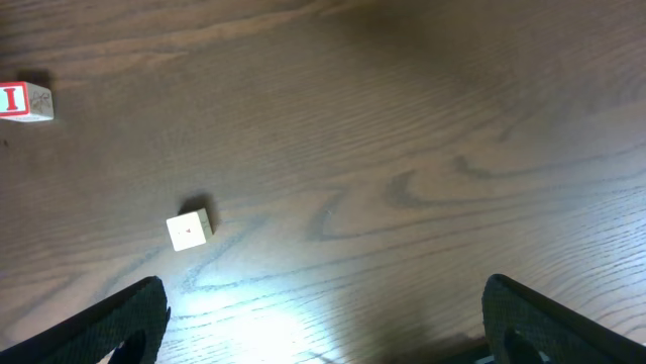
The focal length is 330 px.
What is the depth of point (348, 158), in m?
0.341
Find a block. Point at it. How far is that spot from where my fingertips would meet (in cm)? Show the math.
Where the fingertips would meet: at (319, 301), depth ~ 9.5 cm
Block: at (189, 226), depth ~ 30.2 cm
Ahead = object depth - fingertip depth = 30.2 - 9.5 = 20.7 cm
Right of the fingertips ~ -12.1 cm
Down from the fingertips ~ 0.8 cm
Straight-line distance = sqrt(ahead**2 + right**2 + down**2) = sqrt(20.7**2 + (-12.1)**2 + 0.8**2) = 24.0 cm
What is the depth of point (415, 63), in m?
0.343
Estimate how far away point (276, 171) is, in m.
0.337
